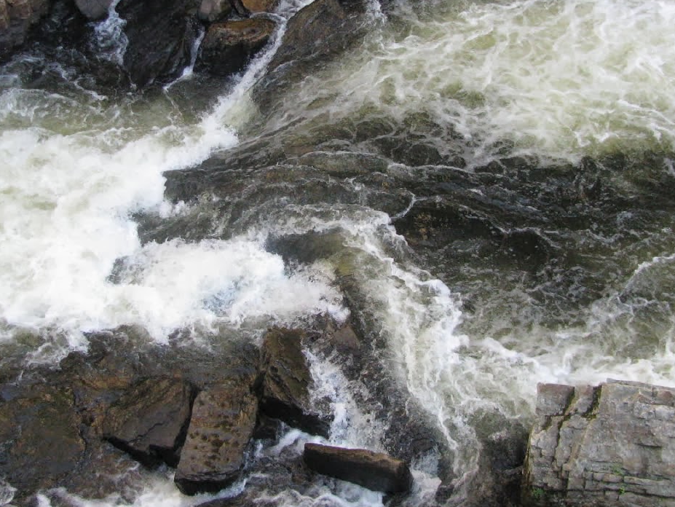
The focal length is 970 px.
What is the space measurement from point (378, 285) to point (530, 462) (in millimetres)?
2638

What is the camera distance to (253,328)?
9.93m

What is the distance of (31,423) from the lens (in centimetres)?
930

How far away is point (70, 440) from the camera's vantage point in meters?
9.18

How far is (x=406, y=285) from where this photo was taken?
10.1 metres

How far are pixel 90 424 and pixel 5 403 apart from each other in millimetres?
892

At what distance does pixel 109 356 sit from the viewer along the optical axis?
9.79m

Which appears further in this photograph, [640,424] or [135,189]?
[135,189]

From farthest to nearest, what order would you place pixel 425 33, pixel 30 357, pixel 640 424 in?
pixel 425 33, pixel 30 357, pixel 640 424

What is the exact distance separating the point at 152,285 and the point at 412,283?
2.76 m

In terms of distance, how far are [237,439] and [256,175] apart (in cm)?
350

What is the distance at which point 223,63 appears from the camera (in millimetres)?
12571

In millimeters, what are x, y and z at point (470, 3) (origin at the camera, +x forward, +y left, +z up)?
(13020, -1828, 3427)

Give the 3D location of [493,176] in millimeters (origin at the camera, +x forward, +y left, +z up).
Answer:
(11079, -1798, 887)

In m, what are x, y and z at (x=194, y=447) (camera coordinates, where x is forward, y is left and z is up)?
(8.83, 1.29, -1.74)

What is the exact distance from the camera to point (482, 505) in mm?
8458

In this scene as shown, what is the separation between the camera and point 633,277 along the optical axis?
9975 millimetres

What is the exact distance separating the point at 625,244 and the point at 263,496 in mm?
4624

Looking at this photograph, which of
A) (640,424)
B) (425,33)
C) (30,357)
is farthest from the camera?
(425,33)

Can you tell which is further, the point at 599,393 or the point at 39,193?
the point at 39,193

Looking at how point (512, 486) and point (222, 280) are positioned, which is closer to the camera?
point (512, 486)

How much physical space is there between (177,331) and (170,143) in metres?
2.84

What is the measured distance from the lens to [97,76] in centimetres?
1257
